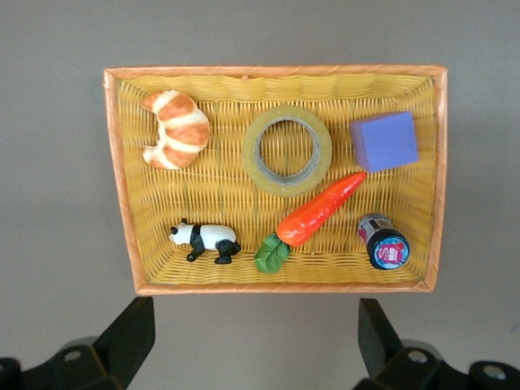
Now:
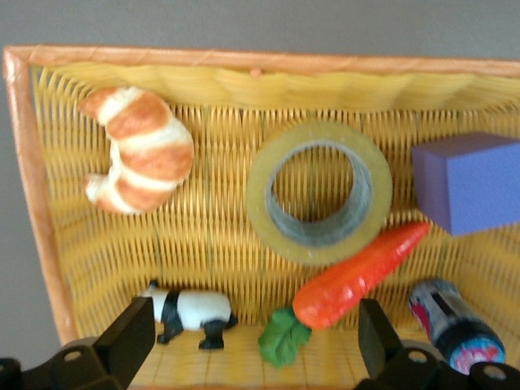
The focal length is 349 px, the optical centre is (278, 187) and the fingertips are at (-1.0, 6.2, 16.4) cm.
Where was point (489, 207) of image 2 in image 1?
[390, 154]
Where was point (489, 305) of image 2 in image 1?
[407, 227]
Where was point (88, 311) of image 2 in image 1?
[143, 235]
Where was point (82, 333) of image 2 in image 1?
[140, 249]
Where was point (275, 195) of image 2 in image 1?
[263, 157]
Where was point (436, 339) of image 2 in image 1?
[367, 243]
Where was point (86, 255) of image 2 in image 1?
[143, 197]
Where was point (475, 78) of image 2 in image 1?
[376, 76]
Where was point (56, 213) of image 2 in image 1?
[127, 168]
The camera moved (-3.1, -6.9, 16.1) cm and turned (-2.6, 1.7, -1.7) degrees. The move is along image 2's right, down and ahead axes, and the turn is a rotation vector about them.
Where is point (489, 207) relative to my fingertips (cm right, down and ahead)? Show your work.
In image 1: (390, 154)
Lens distortion: small
With the camera's turn undone = (390, 154) rotated by (2.6, -1.7, 1.7) degrees = (380, 141)
Shift in x = 380 - 489 = -109 px
Pixels from centre = 380 - 278 = 102 px
Depth = (focal length * move right - pixels from centre * move ahead) / shift = (349 * (-3.1) - 102 * 16.1) / (-109) = (-1081.9 - 1642.2) / (-109) = -2724.1 / (-109) = 25.0 cm
Right of the camera: about 15.4 cm
Down from the camera: about 1.4 cm
Offset = (right, down, depth) - fingertips = (15.4, 1.4, 25.0) - (-1.0, 6.2, 16.4) = (16.4, -4.8, 8.6) cm
Between the fingers? no
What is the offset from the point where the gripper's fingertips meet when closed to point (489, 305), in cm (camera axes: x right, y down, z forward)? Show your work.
In image 1: (407, 227)
Lens distortion: small
With the camera's turn undone = (407, 227) rotated by (2.6, -1.7, 1.7) degrees = (394, 214)
Shift in x = 394 - 489 = -95 px
Pixels from centre = 394 - 278 = 116 px
Depth = (focal length * move right - pixels from centre * move ahead) / shift = (349 * (-3.1) - 116 * 16.1) / (-95) = (-1081.9 - 1867.6) / (-95) = -2949.5 / (-95) = 31.0 cm
Right of the camera: about 18.9 cm
Down from the camera: about 10.6 cm
Offset = (right, down, depth) - fingertips = (18.9, 10.6, 31.0) - (-1.0, 6.2, 16.4) = (19.9, 4.4, 14.6) cm
Between the fingers? no
